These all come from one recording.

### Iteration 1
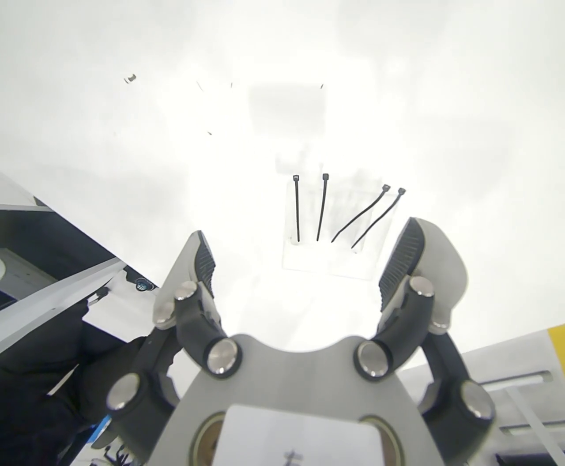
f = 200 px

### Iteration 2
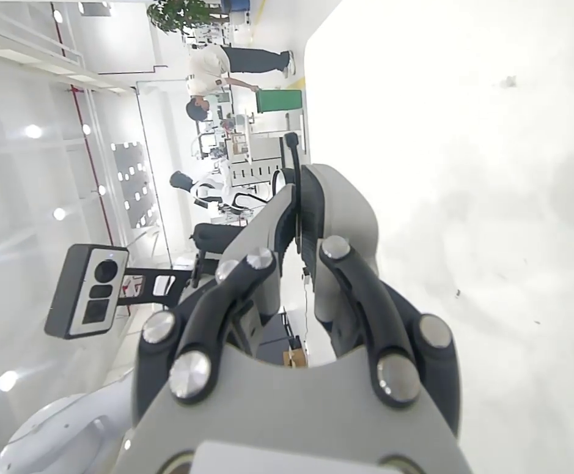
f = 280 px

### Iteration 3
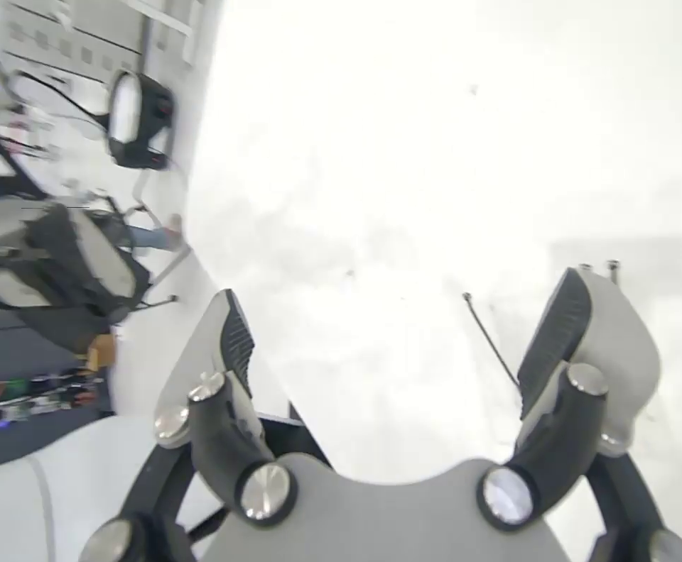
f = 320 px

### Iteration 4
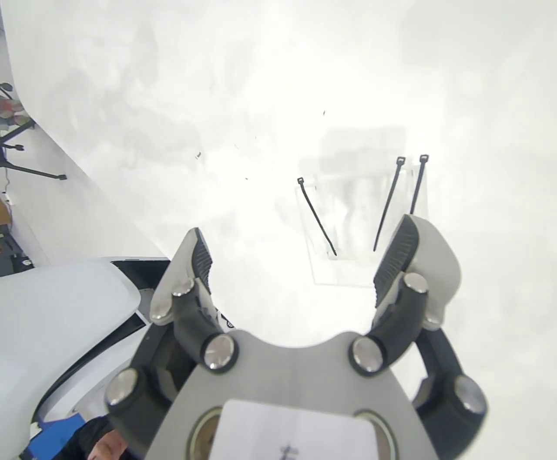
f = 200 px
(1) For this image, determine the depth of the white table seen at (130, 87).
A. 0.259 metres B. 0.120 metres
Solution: A. 0.259 metres
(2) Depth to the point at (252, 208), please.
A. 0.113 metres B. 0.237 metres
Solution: B. 0.237 metres
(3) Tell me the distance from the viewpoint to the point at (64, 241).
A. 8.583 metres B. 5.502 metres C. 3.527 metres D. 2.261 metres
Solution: D. 2.261 metres
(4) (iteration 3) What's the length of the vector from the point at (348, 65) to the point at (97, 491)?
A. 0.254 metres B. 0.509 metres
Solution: B. 0.509 metres
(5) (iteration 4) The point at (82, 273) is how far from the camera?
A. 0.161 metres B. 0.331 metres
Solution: B. 0.331 metres
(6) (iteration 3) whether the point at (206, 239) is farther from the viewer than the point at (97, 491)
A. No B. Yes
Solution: B. Yes
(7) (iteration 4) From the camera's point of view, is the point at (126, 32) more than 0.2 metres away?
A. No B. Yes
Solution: B. Yes
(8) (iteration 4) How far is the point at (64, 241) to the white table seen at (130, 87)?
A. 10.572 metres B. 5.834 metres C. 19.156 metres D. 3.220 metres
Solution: D. 3.220 metres
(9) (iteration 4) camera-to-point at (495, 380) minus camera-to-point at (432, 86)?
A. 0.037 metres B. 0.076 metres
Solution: A. 0.037 metres
